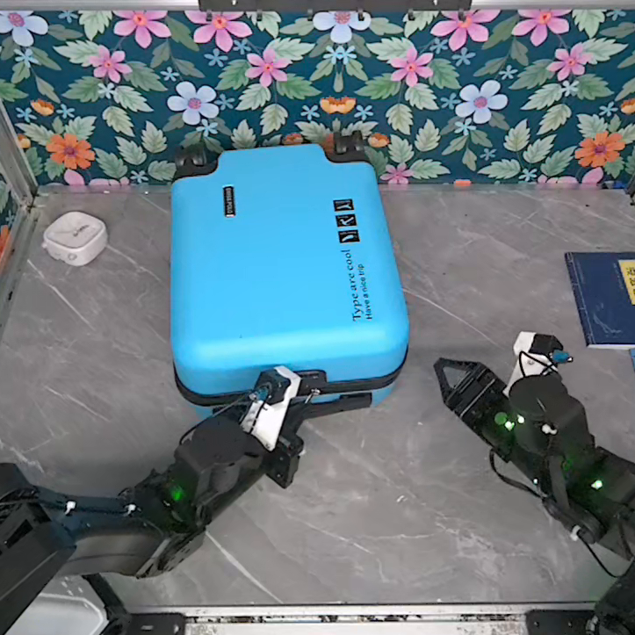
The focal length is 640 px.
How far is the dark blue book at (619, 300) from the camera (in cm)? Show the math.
Endpoints: (604, 253), (634, 347)
Actual size ≈ 16.9 cm
Apparent size = √((634 - 604)² + (347 - 253)²) = 99 px
Distance from the camera = focal length · actual size / apparent size = 640 · 16.9 / 99 = 109.3 cm
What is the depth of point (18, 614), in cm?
45.8
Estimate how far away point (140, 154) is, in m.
1.198
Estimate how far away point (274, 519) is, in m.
0.851
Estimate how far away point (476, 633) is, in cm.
76.3
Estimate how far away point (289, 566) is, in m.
0.813
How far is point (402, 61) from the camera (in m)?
1.055
